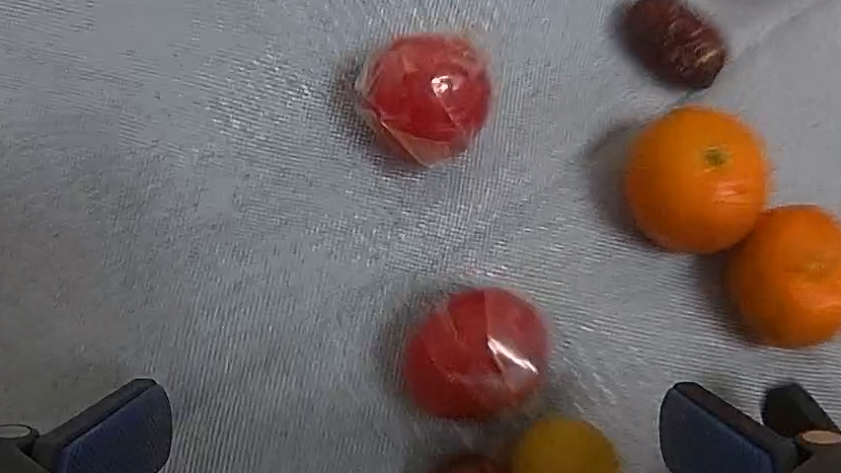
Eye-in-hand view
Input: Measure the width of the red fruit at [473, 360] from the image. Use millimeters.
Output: That'd be about 32 mm.
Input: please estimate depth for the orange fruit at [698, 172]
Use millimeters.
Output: 173 mm.
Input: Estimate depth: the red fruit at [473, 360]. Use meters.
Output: It's 0.156 m away.
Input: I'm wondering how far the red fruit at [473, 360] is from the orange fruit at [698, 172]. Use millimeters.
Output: approx 71 mm
